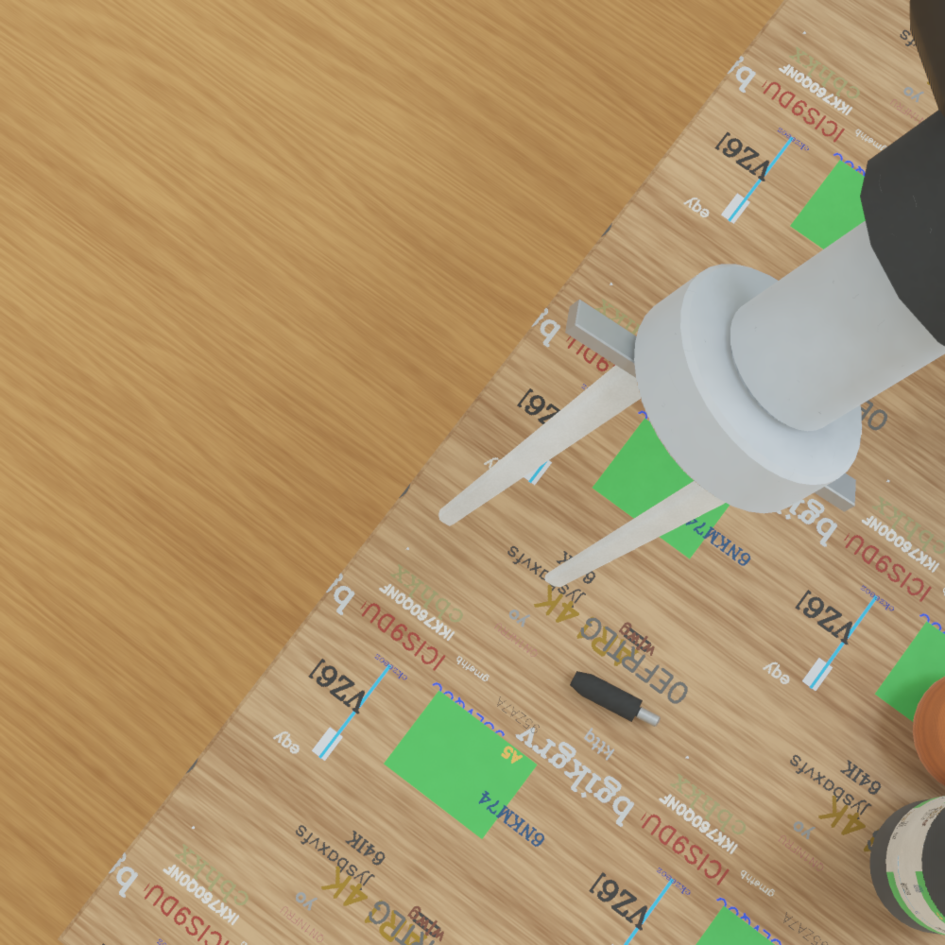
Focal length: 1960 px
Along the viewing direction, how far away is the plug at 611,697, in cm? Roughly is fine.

~90 cm

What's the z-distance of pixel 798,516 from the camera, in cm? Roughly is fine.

~92 cm

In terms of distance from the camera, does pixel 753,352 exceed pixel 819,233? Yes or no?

no

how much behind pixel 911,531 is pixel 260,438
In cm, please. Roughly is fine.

~71 cm

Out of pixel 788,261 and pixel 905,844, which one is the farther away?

pixel 788,261

